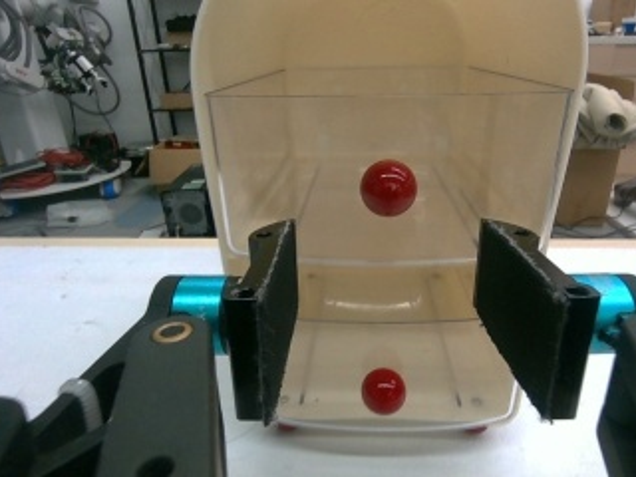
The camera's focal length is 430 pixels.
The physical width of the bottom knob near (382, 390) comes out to 1.6 centimetres.
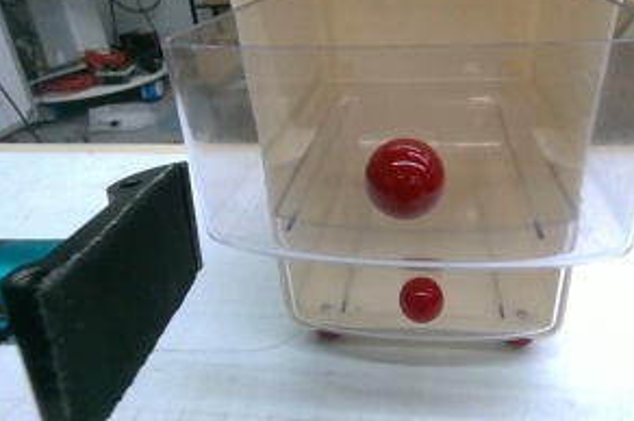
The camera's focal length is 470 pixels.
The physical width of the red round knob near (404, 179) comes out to 1.6 centimetres.
